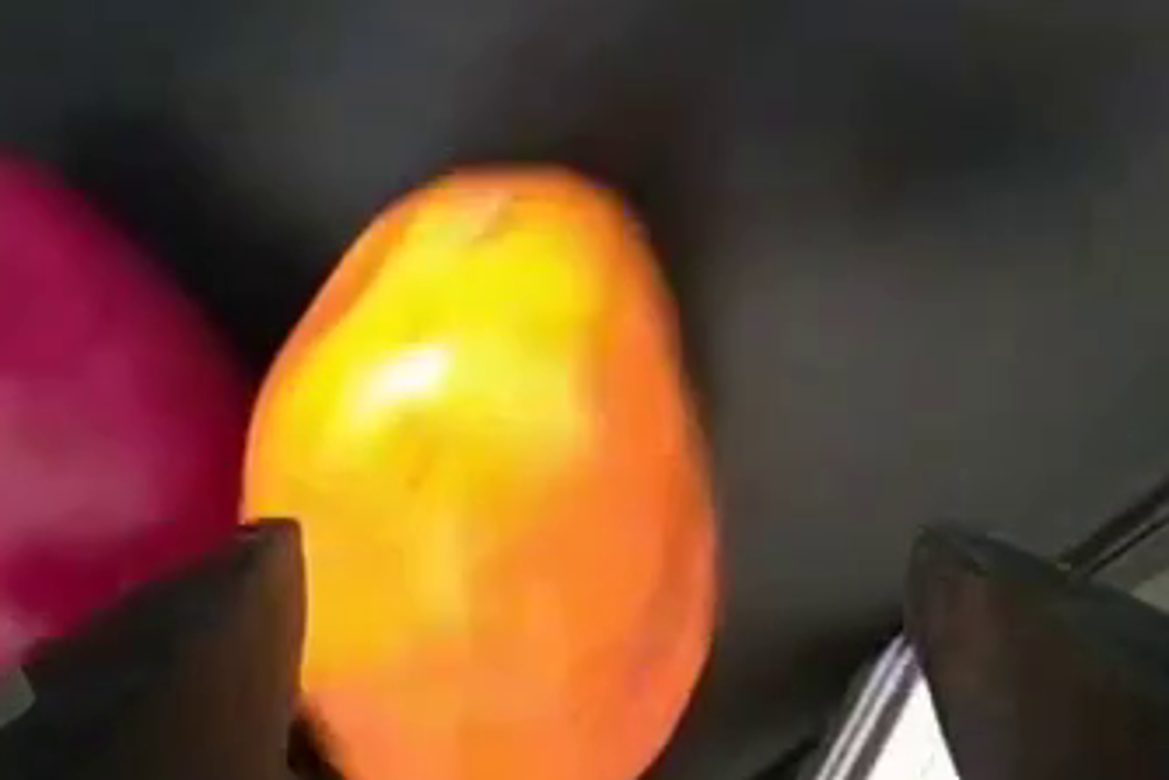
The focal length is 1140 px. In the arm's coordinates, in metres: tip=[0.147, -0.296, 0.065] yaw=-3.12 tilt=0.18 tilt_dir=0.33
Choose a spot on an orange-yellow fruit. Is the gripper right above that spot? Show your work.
Orange-yellow fruit: pixel (484, 498)
Where the gripper would land: (665, 316)
Error right in the image ≈ -0.020 m
Error up in the image ≈ -0.012 m
Image right, in the arm's axes = (cos(yaw), sin(yaw)) = (cos(-3.12), sin(-3.12)) = (-1.000, -0.022)
Image up, in the arm's axes = (-sin(yaw), cos(yaw)) = (0.022, -1.000)
Move = error right × image right + error up × image up = -0.020 × (-1.000, -0.022) + (-0.012) × (0.022, -1.000) = (0.020, 0.012) m
New position = tip + move = (0.147, -0.296) + (0.020, 0.012) = (0.167, -0.284) m
Distance to move = √(0.020² + 0.012²) = 0.023 m
Lined up (within 0.02 m)? 0.023 ≥ 0.02, so no
